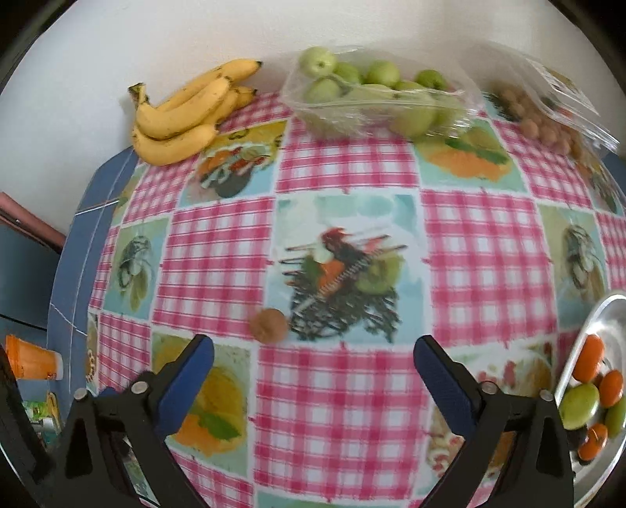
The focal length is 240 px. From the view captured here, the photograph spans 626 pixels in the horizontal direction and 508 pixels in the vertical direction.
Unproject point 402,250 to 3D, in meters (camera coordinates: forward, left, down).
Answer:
(0.164, -0.065, -0.013)

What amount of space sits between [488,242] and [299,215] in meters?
0.155

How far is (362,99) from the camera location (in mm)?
150

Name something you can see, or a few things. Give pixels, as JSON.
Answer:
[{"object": "metal tray", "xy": [587, 332]}, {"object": "orange cup", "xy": [33, 364]}]

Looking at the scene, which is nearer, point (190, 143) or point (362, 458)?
point (362, 458)

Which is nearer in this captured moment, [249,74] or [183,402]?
[183,402]

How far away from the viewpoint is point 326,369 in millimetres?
151

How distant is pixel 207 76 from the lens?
21.6 centimetres

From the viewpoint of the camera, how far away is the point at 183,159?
257 mm

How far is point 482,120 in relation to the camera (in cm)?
18.6

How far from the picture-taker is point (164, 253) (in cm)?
21.7

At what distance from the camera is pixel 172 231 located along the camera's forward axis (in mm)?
222

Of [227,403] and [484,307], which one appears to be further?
[227,403]

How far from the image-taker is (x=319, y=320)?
163mm

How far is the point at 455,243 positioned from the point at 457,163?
8.2 centimetres

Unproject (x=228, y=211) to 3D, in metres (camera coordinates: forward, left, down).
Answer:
(0.210, 0.077, -0.052)

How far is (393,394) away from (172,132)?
0.355 meters

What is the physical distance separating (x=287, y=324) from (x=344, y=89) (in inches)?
9.57
